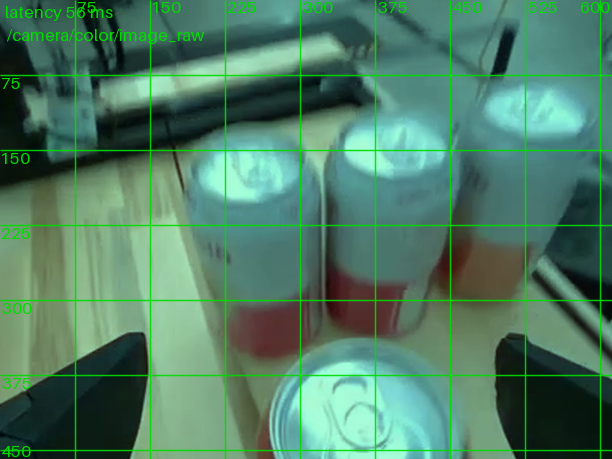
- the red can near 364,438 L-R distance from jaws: right by 1.8cm
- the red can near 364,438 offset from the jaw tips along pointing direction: 4.0cm
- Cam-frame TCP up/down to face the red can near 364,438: down
